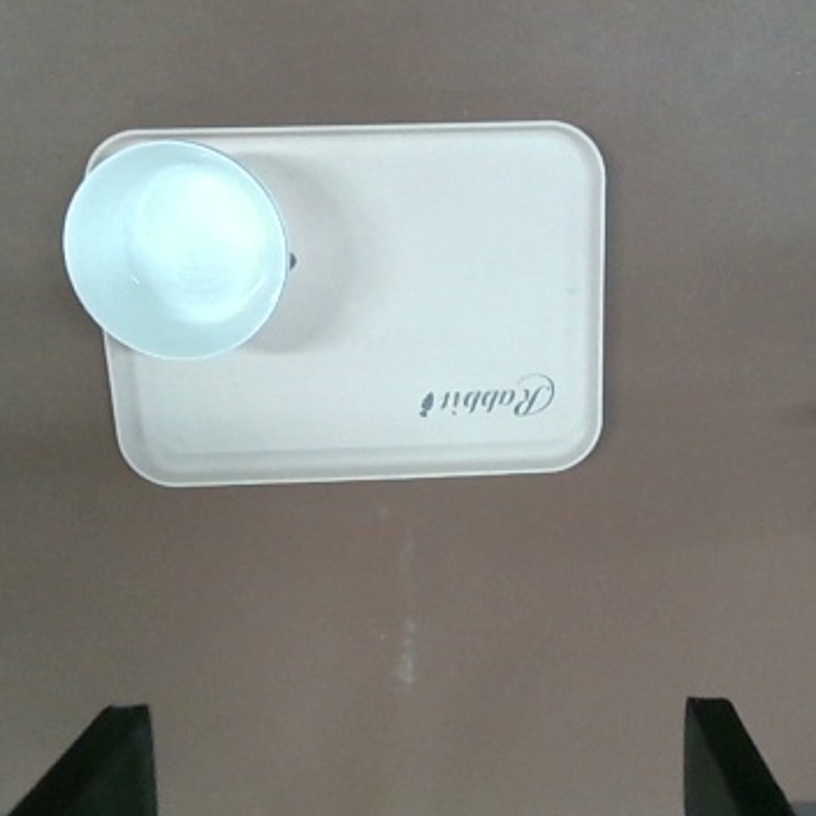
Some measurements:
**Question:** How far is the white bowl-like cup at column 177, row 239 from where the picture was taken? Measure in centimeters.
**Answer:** about 52.6 centimeters

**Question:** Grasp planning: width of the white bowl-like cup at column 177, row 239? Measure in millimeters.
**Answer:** about 119 millimeters

